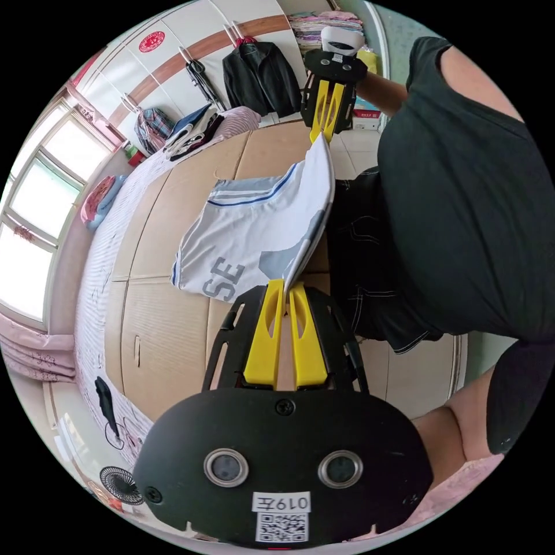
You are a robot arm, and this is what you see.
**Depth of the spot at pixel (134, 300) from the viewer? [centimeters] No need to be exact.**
36 cm

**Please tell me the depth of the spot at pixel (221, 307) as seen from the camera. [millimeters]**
283 mm

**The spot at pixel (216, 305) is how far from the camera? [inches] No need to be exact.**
11 in

